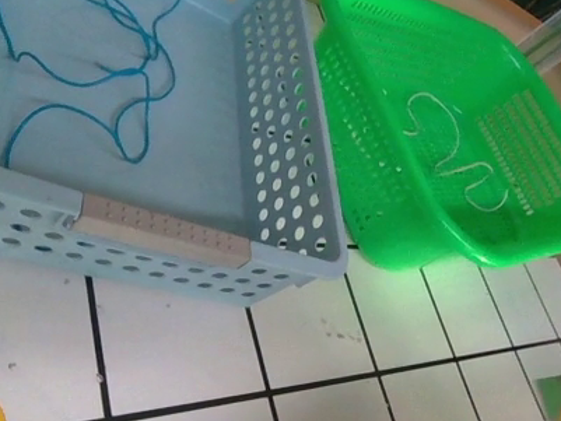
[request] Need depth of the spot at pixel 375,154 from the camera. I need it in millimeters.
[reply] Approximately 400 millimeters.
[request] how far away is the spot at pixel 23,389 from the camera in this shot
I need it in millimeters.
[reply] Its depth is about 243 millimeters.
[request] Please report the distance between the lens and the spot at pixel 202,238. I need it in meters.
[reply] 0.240 meters, roughly.
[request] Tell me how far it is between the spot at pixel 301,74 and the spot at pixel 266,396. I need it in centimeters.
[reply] That's roughly 20.8 centimeters.
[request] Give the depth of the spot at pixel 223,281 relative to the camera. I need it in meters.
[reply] 0.301 meters, roughly.
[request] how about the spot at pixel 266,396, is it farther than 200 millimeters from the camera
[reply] yes
